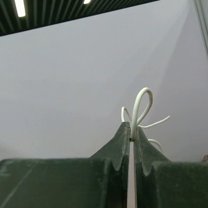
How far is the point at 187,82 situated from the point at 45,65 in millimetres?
658

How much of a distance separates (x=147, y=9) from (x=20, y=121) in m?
0.679

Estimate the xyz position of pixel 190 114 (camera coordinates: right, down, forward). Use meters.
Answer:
(0.453, 0.054, 0.931)

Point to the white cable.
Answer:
(145, 89)

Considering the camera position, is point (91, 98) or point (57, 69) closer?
point (57, 69)

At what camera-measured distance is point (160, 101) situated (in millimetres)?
864

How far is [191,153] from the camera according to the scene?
94.8 centimetres

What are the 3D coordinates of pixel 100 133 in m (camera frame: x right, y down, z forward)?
(-0.013, 0.120, 0.778)

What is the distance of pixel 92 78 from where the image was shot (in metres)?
0.754

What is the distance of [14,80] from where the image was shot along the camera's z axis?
2.209 feet

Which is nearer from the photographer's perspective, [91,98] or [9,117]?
[9,117]

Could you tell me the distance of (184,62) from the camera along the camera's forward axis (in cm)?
89.9

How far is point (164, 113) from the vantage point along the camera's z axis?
0.878 m

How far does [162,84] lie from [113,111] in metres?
0.269

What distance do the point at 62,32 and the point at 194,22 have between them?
65.7cm

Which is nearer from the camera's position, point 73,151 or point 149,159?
point 149,159

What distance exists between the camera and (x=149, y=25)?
0.824m

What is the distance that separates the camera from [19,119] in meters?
0.685
